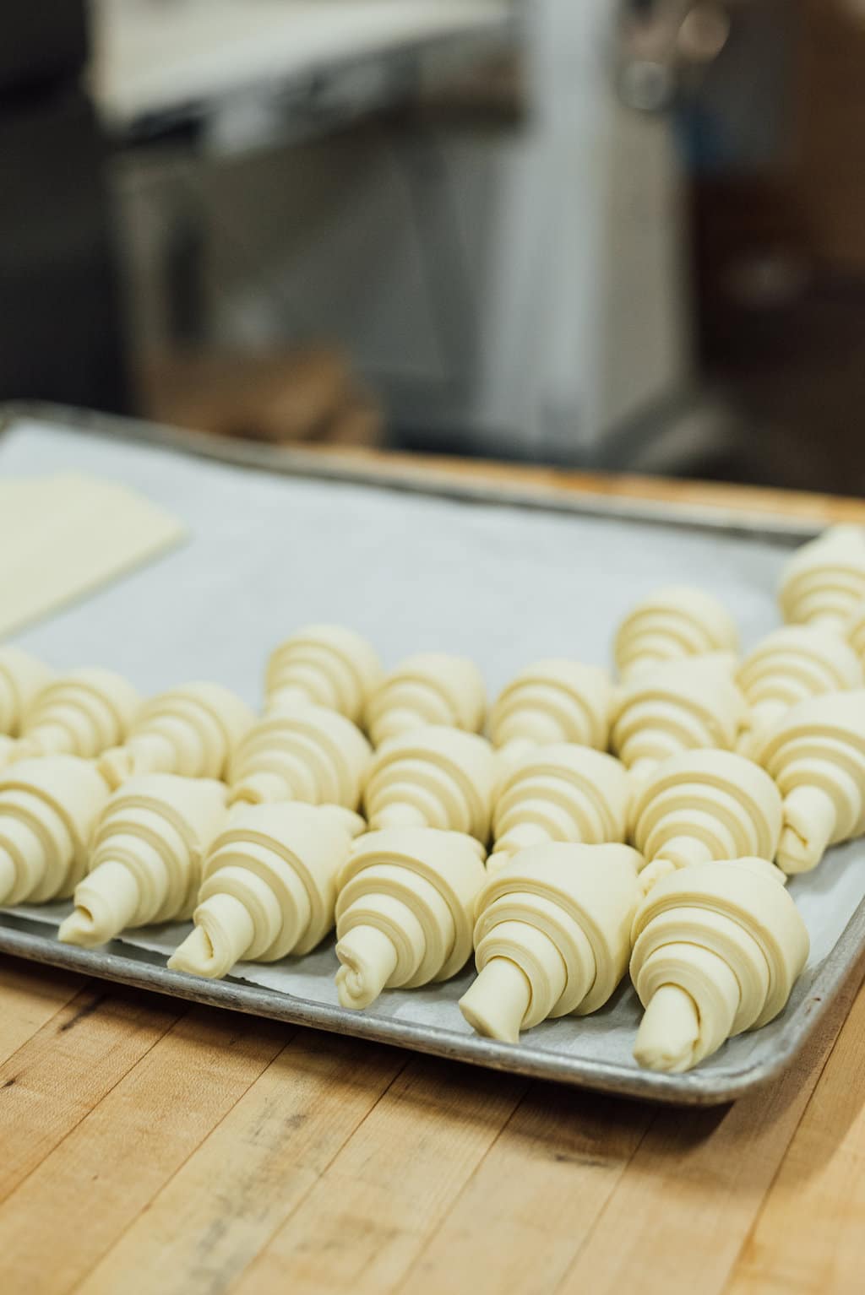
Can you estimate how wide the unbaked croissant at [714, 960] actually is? 6.3 cm
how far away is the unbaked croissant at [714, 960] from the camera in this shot 80.8 cm
